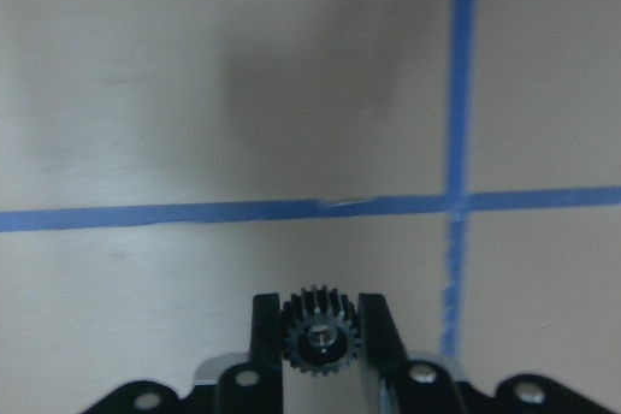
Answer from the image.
Question: What width must the gripper clear to close on the bearing gear? (in cm)
Answer: 1.8

